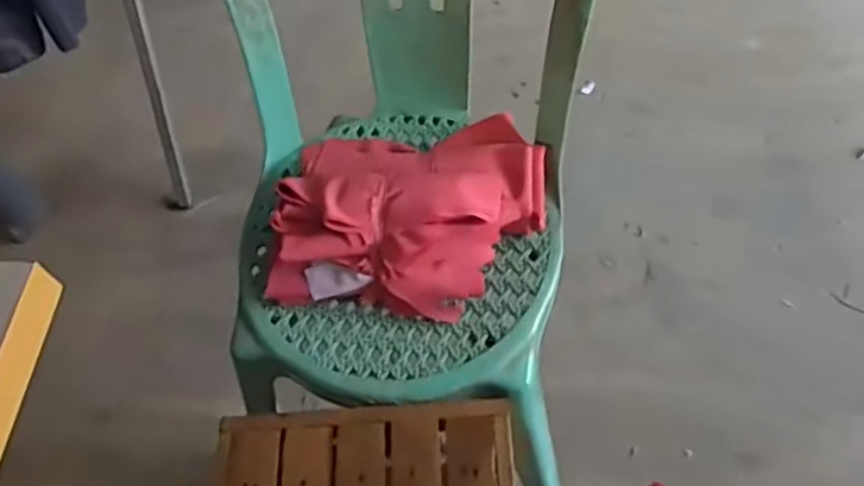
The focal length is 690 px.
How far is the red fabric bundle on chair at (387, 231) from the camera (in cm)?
75.3
